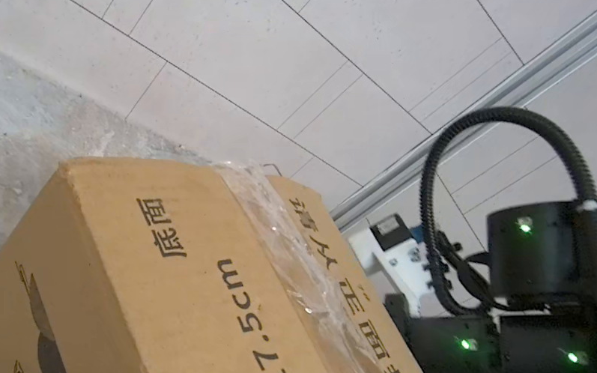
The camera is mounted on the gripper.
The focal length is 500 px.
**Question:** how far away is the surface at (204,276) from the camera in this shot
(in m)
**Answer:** Roughly 0.191 meters.

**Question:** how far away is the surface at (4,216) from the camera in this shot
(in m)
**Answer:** Roughly 0.361 meters.

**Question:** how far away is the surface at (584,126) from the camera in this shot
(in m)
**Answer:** Roughly 0.856 meters.

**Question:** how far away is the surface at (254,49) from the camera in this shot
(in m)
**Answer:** Roughly 0.671 meters.

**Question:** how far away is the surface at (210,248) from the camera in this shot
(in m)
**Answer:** Roughly 0.204 meters.

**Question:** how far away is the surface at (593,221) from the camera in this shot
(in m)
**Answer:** Roughly 0.401 meters.

